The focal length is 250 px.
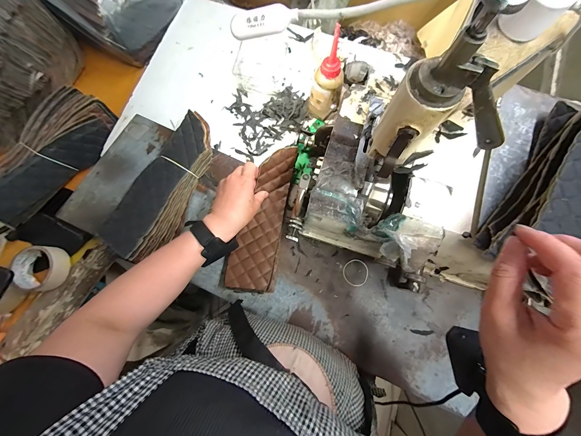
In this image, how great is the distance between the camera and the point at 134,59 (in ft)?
1.832

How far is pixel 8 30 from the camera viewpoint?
457 mm

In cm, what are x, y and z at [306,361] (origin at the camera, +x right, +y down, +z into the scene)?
(2.0, 17.4, 30.4)

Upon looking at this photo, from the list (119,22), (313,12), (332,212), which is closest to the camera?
(313,12)

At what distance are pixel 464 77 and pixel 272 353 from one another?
325 mm

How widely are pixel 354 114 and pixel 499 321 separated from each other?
1.014ft

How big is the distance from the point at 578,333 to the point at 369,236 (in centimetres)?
23.0

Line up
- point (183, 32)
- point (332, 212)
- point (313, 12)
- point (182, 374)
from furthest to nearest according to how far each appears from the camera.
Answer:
point (183, 32), point (332, 212), point (313, 12), point (182, 374)

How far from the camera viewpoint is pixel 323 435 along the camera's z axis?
0.632ft

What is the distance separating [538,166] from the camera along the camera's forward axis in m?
0.332

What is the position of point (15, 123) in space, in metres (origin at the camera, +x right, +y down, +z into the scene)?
(-0.596, -0.203, 0.543)

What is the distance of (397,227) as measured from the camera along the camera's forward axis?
0.353 meters

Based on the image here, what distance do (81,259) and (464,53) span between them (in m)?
0.682

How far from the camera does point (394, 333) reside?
17.36 inches

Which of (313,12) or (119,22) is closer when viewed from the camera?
(313,12)

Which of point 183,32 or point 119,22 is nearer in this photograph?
point 119,22

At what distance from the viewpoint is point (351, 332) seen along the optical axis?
43.9 cm

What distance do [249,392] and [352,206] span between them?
25.0 centimetres

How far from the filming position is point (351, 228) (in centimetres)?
37.1

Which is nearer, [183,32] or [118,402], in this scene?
[118,402]

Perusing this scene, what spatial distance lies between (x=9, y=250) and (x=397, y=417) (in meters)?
1.347

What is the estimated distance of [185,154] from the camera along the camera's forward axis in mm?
452

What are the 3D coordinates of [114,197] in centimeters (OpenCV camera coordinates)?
(-34.0, -3.9, 48.4)
